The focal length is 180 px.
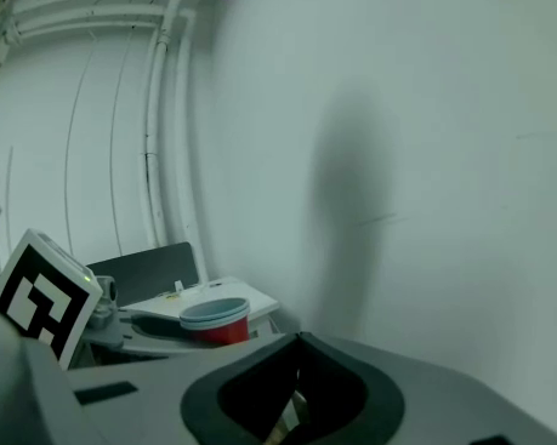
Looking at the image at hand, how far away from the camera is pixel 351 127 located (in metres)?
0.383

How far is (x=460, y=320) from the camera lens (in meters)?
0.209

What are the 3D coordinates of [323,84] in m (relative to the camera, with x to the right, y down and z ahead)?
(0.109, -0.374, 0.431)

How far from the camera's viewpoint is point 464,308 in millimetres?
206

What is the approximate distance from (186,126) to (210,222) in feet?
2.080

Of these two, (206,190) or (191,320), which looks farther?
(206,190)

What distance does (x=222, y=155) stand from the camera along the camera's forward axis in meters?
1.156

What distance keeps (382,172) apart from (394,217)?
0.312 feet

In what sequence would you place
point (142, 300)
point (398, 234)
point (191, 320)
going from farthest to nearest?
point (142, 300) > point (398, 234) > point (191, 320)

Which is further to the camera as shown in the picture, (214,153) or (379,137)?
(214,153)

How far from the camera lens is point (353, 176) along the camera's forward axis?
39.8 centimetres

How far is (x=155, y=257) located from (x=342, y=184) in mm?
946

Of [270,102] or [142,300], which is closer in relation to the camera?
[270,102]

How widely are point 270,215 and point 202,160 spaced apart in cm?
74.9

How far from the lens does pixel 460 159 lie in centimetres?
20.6

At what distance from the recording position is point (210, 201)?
117.9 centimetres

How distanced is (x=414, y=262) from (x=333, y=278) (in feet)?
0.802

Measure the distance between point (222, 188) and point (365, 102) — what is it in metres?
1.033

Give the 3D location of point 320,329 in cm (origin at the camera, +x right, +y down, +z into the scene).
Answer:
(14.6, 38.0, 57.5)

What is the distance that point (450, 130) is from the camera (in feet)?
0.696

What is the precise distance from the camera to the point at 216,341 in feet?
0.494

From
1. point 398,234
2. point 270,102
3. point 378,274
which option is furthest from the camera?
point 270,102

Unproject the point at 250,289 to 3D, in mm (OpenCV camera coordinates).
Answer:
(-124, 282, 752)
